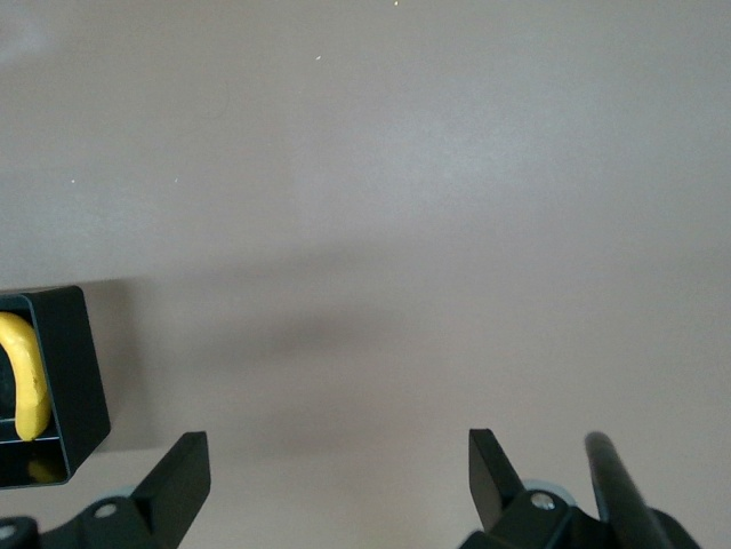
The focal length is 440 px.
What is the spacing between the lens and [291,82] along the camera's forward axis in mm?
546

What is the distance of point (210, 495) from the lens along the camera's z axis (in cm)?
64.4

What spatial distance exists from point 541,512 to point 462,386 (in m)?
0.521

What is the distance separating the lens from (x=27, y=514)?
655 mm

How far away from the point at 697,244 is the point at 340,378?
49.7cm

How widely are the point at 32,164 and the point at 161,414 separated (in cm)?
37.6

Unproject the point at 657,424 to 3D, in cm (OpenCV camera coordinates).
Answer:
(40.0, 20.6, 60.6)

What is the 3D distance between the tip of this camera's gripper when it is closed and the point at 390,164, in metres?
0.445

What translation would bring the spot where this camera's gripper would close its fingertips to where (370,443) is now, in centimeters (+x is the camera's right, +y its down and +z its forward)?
(1.4, 17.6, 45.9)

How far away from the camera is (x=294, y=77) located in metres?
0.545

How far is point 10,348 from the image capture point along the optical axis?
526mm

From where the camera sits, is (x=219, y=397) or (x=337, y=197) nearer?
(x=337, y=197)

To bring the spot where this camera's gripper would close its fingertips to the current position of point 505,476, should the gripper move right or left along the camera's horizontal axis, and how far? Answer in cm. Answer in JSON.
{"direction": "right", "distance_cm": 4.7}

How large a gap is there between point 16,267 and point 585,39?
791 mm

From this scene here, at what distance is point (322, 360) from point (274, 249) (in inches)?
6.43

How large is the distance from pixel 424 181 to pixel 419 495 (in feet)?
1.454

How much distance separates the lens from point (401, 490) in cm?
63.4

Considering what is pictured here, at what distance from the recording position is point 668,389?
59.7 centimetres

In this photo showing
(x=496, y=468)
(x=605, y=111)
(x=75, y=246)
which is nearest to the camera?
(x=496, y=468)

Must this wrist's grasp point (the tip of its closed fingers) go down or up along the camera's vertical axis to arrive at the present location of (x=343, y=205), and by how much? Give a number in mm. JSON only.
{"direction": "up", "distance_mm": 151}

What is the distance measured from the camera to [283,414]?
61.9 cm

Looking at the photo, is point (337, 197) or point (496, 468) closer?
point (496, 468)

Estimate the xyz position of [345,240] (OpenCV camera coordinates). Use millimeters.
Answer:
(-30, -46, 576)

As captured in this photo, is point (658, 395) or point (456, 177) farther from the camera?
point (658, 395)

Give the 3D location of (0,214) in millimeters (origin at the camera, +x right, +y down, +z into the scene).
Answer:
(-490, -82, 583)

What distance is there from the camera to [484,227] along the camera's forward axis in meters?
0.568

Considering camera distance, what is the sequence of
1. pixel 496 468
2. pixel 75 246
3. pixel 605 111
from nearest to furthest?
pixel 496 468
pixel 605 111
pixel 75 246
